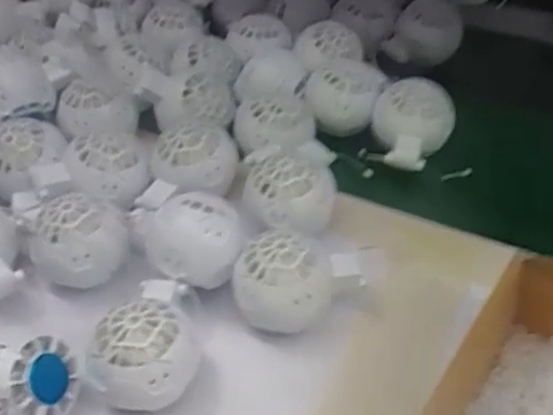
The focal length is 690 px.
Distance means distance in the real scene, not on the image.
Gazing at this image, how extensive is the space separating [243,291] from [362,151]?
0.190 m

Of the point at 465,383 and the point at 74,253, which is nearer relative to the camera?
the point at 465,383

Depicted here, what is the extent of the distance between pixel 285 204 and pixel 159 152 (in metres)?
0.107

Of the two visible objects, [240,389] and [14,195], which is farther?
[14,195]

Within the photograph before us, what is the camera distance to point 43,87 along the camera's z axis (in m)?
0.547

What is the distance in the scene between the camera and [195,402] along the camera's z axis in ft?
1.335

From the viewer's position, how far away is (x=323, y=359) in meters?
0.427

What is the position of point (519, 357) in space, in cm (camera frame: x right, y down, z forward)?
(14.4, 8.9, 40.5)

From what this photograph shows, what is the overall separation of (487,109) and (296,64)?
0.181 metres

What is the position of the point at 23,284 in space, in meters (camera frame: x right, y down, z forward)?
(-0.171, 0.052, 0.470)

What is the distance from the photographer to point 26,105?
1.728 feet

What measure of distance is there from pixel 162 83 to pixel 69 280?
0.173m

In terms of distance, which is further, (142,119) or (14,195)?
(142,119)

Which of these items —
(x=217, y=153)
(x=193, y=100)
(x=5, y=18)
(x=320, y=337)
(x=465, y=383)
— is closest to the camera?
(x=465, y=383)

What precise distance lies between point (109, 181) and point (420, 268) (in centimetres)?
22.6

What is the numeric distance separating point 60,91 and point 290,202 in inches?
8.89

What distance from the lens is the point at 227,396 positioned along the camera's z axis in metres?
0.409

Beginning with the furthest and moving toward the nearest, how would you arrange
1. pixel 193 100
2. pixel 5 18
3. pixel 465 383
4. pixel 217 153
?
pixel 5 18 > pixel 193 100 > pixel 217 153 > pixel 465 383

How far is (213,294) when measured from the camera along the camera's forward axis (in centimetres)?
44.7

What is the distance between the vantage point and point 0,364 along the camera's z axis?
0.365 m

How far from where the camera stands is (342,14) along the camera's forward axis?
0.657m

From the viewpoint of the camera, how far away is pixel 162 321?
0.385 meters

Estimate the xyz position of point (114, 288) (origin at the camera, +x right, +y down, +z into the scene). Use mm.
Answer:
(-105, 53, 452)
